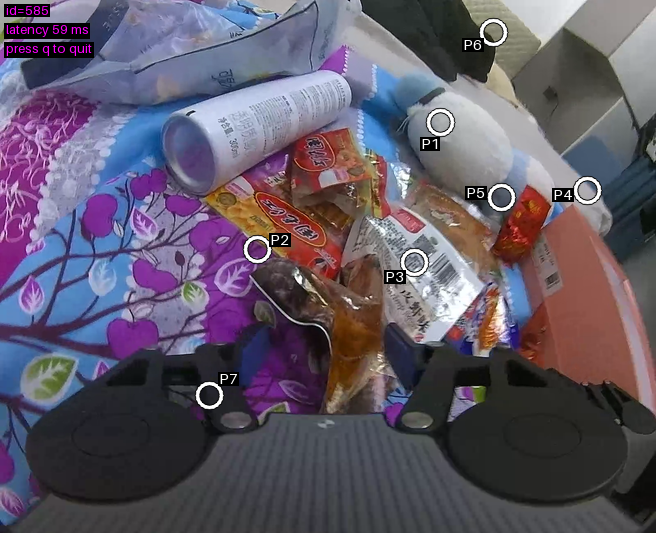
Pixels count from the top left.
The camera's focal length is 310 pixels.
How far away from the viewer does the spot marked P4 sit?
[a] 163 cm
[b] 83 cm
b
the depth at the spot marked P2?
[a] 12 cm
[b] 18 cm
b
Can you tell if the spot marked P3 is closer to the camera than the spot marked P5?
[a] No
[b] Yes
b
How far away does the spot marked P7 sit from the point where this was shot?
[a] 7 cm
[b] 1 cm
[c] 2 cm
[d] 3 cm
a
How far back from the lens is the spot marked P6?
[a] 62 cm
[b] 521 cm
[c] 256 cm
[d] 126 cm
d
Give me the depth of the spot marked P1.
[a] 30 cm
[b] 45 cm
a
